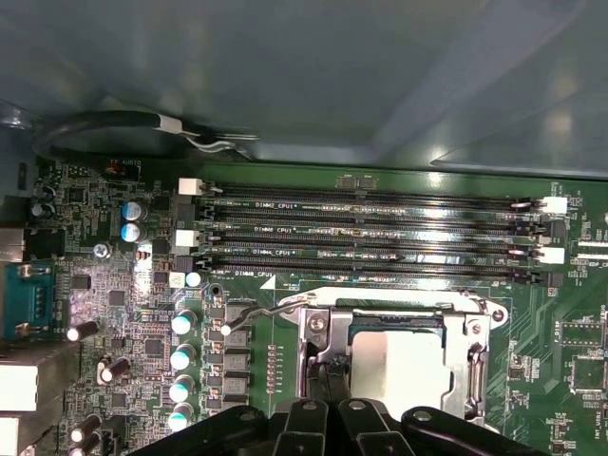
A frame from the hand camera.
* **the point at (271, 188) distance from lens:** 16.5 cm
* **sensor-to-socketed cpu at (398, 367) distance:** 16.2 cm
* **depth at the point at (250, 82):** 8.9 cm
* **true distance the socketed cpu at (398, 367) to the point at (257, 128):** 11.4 cm
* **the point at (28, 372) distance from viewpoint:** 13.6 cm
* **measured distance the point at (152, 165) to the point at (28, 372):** 9.2 cm
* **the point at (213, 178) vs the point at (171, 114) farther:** the point at (213, 178)
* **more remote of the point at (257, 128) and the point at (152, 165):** the point at (152, 165)
